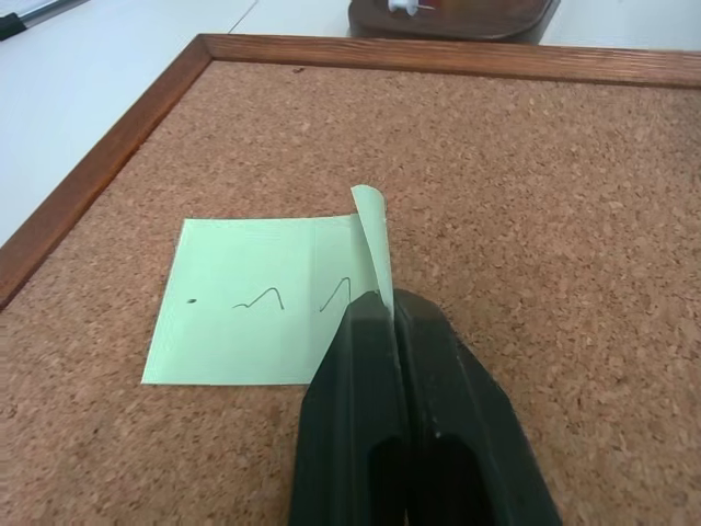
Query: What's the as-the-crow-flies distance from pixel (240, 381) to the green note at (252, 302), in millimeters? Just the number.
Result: 22
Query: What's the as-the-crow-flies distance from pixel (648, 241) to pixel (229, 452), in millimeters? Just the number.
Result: 112
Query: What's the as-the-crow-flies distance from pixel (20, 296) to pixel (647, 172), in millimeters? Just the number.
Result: 188
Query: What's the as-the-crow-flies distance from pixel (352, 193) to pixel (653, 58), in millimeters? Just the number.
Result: 112
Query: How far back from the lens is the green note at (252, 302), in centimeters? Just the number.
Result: 11.5
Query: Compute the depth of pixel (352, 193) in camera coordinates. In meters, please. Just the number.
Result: 0.132
